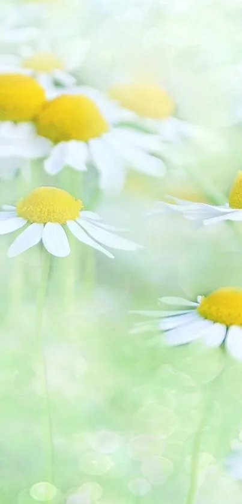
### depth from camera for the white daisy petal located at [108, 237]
12.6 centimeters

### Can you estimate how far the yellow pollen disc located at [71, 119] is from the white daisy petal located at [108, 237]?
1.8 centimeters

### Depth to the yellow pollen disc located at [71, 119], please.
13.3 centimeters

